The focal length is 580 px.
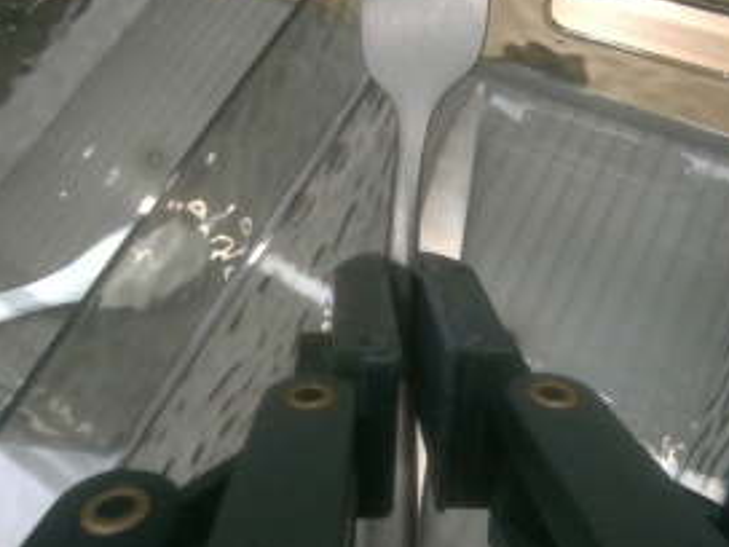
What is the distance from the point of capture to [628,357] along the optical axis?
0.229 m

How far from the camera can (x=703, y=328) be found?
22.9cm

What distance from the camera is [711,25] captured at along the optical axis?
8.56 inches

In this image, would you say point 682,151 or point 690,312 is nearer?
point 690,312

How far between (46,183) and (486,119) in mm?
227

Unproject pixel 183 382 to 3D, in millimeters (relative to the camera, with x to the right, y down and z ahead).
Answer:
(-55, 33, 174)

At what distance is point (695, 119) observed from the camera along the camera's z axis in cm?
25.6

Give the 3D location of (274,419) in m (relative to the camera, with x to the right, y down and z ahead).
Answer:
(-0.010, 0.016, 0.066)

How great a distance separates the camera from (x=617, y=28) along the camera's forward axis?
0.783 feet

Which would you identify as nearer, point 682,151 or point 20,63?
point 682,151

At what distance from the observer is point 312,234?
21.0 cm

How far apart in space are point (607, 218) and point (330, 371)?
207 millimetres

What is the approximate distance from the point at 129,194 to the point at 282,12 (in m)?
0.132

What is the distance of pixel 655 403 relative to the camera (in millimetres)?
222

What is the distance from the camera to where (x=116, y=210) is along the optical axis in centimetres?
28.6

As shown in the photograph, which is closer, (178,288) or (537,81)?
(178,288)

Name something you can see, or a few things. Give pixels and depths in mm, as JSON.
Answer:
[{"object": "metal fork", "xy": [416, 100], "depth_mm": 129}]
